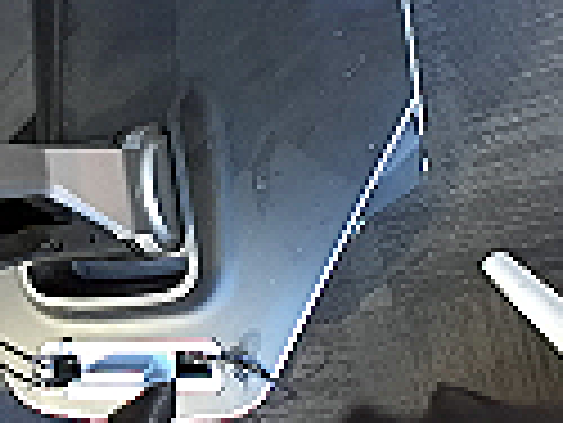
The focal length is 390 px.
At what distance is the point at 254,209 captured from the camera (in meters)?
0.406

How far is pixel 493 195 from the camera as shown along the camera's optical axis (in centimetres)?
59.4

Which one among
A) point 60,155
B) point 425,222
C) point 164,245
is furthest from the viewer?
point 425,222

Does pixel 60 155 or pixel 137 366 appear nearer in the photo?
pixel 60 155

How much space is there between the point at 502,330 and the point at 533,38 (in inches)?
16.47

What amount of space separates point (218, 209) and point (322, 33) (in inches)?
8.13

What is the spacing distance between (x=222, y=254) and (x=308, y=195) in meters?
0.106

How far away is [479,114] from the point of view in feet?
1.980

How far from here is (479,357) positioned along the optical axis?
0.608m

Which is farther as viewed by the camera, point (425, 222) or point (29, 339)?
point (425, 222)

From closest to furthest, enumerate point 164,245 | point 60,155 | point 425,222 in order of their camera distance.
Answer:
point 60,155 < point 164,245 < point 425,222

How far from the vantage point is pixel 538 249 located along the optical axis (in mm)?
592

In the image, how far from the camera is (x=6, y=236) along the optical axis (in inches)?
8.94

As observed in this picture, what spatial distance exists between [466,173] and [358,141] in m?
0.274

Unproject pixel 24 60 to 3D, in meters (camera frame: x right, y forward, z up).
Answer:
(-0.319, 0.457, 0.189)

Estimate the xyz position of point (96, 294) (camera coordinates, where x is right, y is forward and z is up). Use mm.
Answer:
(-206, 419, -93)

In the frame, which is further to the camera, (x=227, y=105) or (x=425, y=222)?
(x=425, y=222)

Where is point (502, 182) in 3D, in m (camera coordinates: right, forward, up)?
(0.309, 0.593, 0.041)

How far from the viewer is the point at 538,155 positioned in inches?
23.41

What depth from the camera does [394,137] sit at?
0.393m

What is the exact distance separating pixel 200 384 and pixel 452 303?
15.34 inches

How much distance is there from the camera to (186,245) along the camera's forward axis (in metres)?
0.394

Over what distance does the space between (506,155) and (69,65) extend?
2.007ft
